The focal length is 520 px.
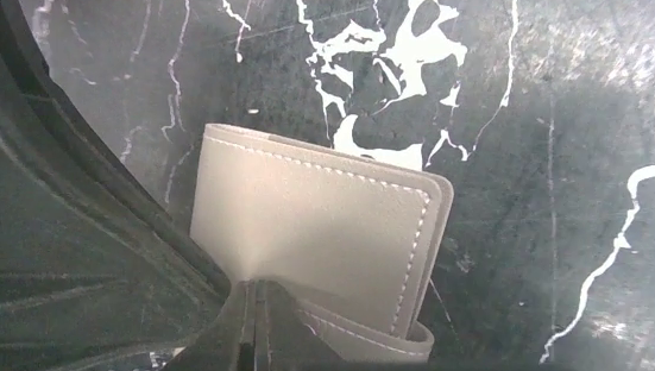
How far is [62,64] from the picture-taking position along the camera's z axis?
0.20 meters

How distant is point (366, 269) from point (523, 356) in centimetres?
5.0

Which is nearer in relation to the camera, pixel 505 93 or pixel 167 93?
pixel 505 93

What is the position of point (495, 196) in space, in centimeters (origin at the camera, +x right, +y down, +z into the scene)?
(4.4, 0.3, 14.3)

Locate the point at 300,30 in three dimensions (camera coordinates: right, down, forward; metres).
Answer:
(-0.009, -0.046, 0.158)

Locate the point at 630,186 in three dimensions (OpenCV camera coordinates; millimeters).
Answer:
(72, 1, 132)

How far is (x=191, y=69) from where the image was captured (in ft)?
0.57

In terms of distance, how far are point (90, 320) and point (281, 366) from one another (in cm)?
6.8

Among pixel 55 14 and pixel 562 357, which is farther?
pixel 55 14

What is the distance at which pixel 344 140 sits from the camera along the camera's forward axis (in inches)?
6.18

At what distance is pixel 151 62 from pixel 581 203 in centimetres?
14.1

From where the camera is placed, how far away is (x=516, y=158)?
14.1cm

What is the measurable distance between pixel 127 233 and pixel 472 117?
0.306 ft

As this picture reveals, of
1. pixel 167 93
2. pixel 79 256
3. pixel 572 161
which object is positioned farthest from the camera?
pixel 167 93

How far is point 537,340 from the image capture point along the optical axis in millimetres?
143

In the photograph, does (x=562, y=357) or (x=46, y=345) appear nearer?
(x=46, y=345)

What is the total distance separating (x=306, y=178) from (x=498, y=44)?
0.196 ft

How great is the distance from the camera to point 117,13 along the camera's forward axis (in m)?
0.18

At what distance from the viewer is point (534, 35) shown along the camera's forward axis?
0.14 meters

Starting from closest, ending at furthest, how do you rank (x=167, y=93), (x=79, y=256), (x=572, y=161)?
(x=79, y=256) → (x=572, y=161) → (x=167, y=93)

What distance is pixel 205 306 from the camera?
139 millimetres

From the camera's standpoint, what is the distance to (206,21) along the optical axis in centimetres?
17.0

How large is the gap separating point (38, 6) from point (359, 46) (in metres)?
0.14
